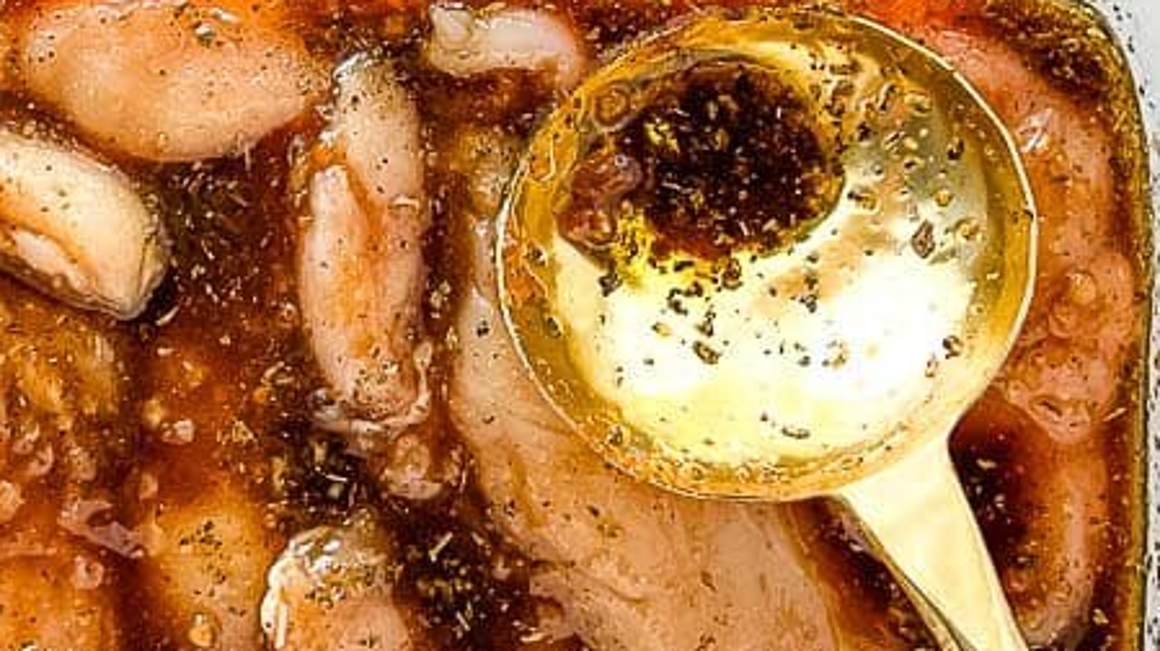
<question>If you stretched a string from the spoon bowl at pixel [778, 262] straight to the surface at [724, 595], how long would it be, in centimeters?</question>
<answer>Best guess: 3.9 centimetres.</answer>
<question>If you stretched a string from the surface at [722, 78] straight to the surface at [608, 42], how long would it be, in centimeters?</question>
<answer>Best guess: 1.8 centimetres.</answer>
<question>Give me the range from the camera to the spoon bowl at pixel [778, 262]. Measure in centimeters.</question>
<answer>The depth is 42.5 centimetres.</answer>
<question>Report the depth value at the surface at [722, 78]. Measure in centimeters.</question>
<answer>Approximately 43.3 centimetres.</answer>
<question>Distance of the surface at [693, 184] from the lens, in centimeters?</question>
<answer>Roughly 42.9 centimetres.</answer>
<question>What distance separates the surface at [724, 595] from the camera, in centimeters?</question>
<answer>43.7 centimetres or so.</answer>
<question>How far into the scene is the surface at [608, 42], counting from the camera, in centimeters?</question>
<answer>44.6 centimetres.</answer>
